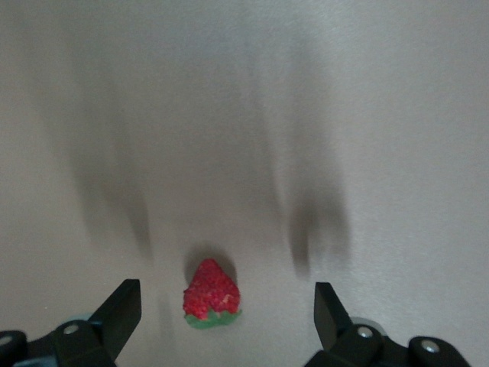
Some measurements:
Robot, is the strawberry at (211,297) under 1 inch from your finger tips? Write 1 for yes and 0 for no.
1

